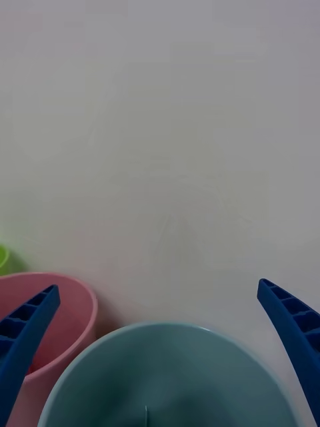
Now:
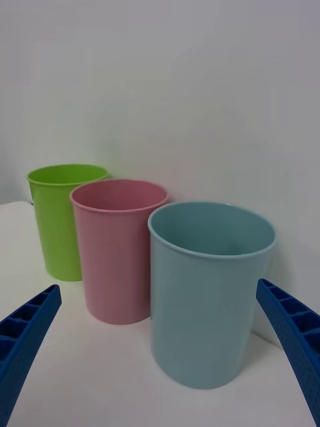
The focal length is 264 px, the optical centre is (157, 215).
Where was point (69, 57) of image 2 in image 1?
out of view
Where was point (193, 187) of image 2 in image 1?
[136, 285]
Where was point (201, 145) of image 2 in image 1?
[143, 225]
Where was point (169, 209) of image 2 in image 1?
[94, 351]
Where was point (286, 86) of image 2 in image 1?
[280, 138]
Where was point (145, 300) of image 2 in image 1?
out of view
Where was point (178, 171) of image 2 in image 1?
[111, 259]
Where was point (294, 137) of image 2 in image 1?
[300, 223]
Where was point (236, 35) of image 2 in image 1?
[186, 52]
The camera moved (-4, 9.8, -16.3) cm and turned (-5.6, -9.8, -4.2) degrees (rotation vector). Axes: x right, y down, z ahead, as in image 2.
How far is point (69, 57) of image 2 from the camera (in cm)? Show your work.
In image 1: out of view, so can't triangulate
Estimated depth: about 57.1 cm
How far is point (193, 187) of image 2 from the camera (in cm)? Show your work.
In image 1: (136, 285)
Lens distortion: small
With the camera's turn undone = (136, 285) rotated by (5.6, 9.8, 4.2) degrees = (177, 258)
Disparity in y = 258 - 187 = 71 px
Pixels from centre = 258 - 215 = 43 px
Depth = (focal length * move down - pixels from centre * move ahead) / disparity = (264 * 9.8 - 43 * (-16.3)) / 71 = (2587.2 - (-700.9)) / 71 = 3288.1 / 71 = 46.3 cm
